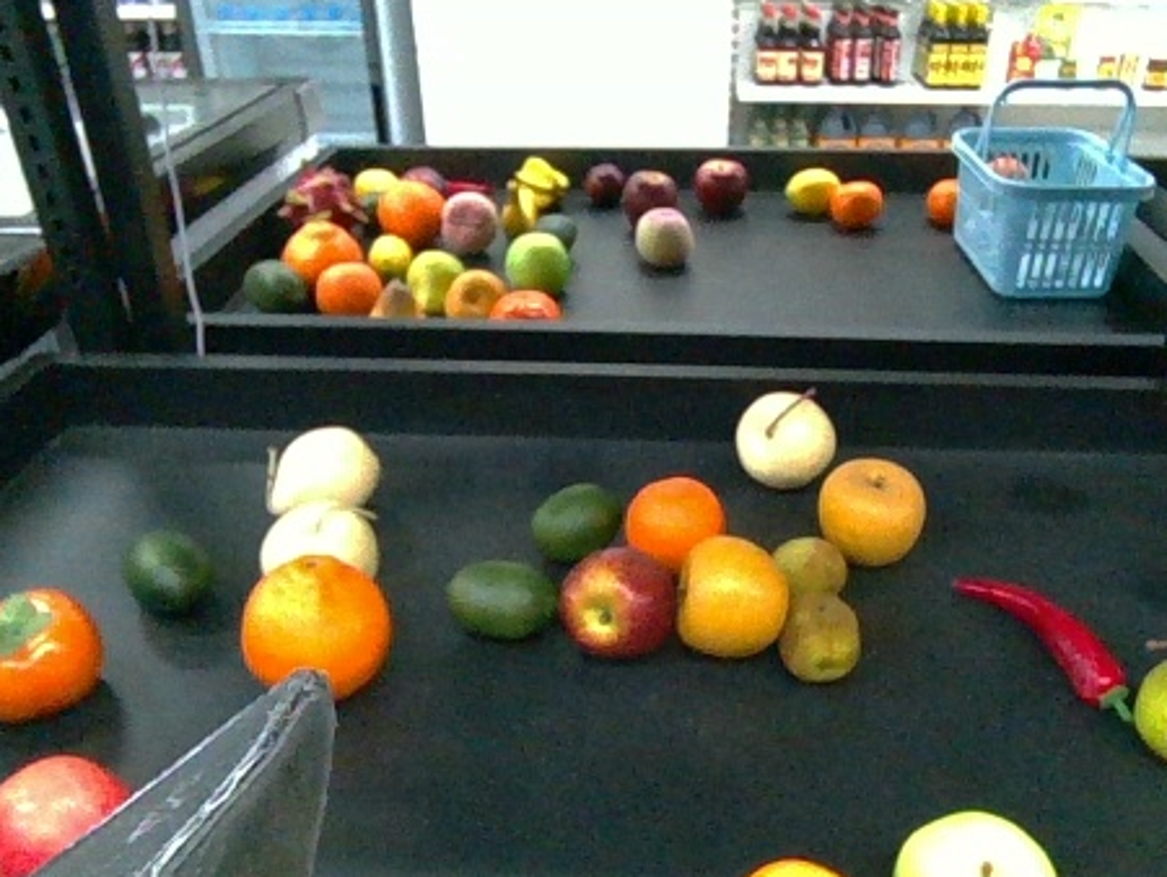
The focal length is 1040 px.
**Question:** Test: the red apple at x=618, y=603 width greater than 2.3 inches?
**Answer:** Yes.

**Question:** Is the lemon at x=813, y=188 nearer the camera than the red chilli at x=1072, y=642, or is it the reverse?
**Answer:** The red chilli.

